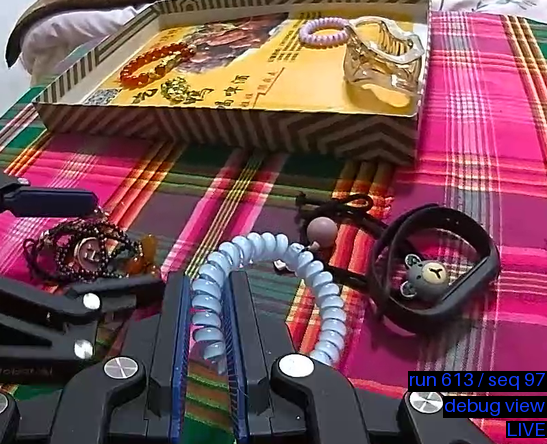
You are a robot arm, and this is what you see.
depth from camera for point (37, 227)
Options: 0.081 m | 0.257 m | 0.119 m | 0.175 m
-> 0.257 m
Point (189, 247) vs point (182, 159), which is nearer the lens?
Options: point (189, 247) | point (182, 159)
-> point (189, 247)
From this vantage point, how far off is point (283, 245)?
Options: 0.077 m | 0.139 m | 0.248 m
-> 0.139 m
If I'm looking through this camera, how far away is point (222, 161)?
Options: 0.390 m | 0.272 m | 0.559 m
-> 0.272 m
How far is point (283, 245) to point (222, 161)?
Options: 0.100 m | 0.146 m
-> 0.146 m
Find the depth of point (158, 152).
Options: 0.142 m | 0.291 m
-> 0.291 m
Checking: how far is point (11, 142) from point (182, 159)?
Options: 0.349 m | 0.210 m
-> 0.210 m
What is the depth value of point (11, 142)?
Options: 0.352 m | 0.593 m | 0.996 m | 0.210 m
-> 0.352 m
